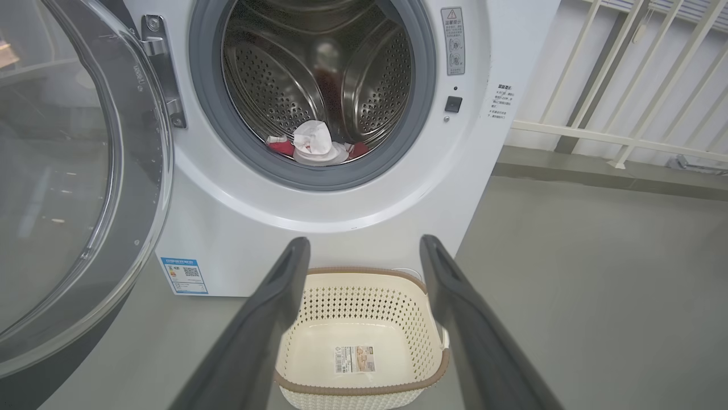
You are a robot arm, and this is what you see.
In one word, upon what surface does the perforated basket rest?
Floor
What is the depth value of the point at (x=572, y=128), in metres? Roughly is fine. Just the number.
1.42
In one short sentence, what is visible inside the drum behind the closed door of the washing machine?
The door is in fact open, and red and white items lie inside the drum.
Between the pale railing at (x=625, y=137) and the washing machine at (x=227, y=228), which is further from where the shot was taken?
pale railing
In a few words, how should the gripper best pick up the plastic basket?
Grasp it gently by its rim.
